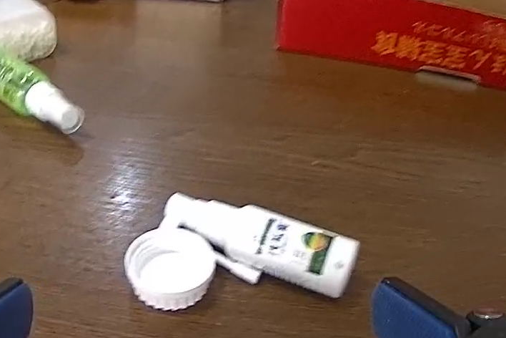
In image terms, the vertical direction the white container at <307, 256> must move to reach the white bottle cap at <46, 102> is up.
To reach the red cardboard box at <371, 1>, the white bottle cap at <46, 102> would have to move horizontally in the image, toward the right.
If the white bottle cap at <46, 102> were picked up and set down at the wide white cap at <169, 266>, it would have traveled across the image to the right.
